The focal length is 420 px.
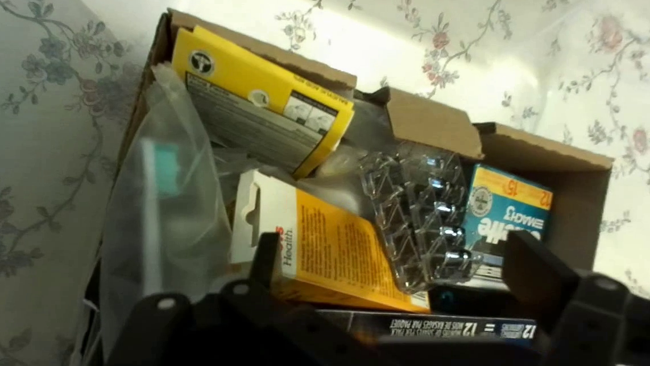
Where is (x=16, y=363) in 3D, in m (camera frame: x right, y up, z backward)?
(-0.180, -0.105, -0.238)

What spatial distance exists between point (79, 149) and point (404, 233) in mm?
202

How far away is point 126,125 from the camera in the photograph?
26.2 centimetres

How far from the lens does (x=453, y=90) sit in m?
0.35

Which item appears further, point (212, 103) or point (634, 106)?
point (634, 106)

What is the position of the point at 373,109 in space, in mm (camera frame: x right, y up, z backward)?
(27, 41, -236)

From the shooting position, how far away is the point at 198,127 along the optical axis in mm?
170

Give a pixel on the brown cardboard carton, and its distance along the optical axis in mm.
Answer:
(573,213), 297 mm

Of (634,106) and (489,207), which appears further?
(634,106)

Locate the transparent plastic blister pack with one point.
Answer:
(434,213)

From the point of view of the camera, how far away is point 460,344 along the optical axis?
95 mm

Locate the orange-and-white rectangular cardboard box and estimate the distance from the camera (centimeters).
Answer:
[348,253], 22.4 centimeters

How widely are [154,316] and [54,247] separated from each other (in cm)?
19.1

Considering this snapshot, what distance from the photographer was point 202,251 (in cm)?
16.5

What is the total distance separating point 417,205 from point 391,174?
0.97 inches

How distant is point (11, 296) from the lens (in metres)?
0.24

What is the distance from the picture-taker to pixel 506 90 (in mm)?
364

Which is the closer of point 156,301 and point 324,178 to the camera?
point 156,301

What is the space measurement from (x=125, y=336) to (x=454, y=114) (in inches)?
8.38

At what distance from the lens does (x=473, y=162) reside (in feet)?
0.91
